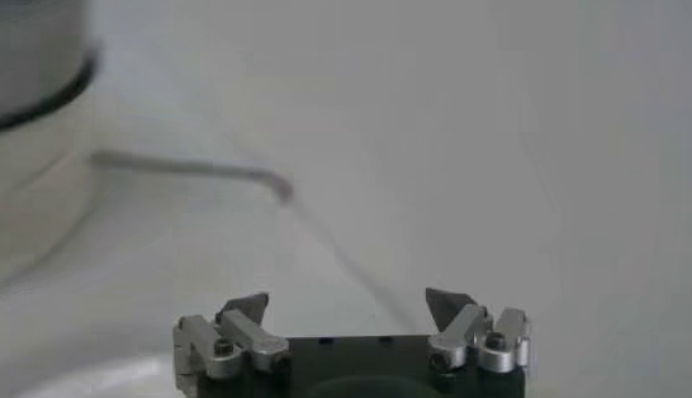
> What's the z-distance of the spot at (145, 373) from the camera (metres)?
Roughly 0.303m from the viewpoint.
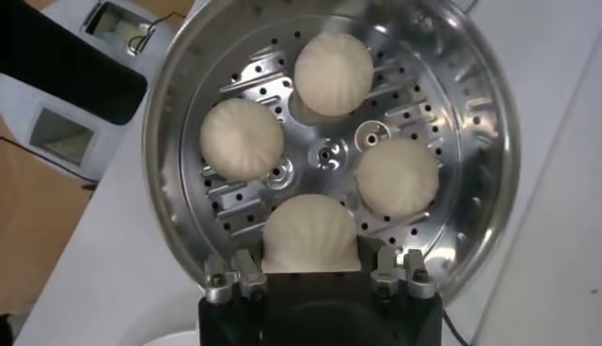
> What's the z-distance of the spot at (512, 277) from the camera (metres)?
Roughly 0.473m from the viewpoint.
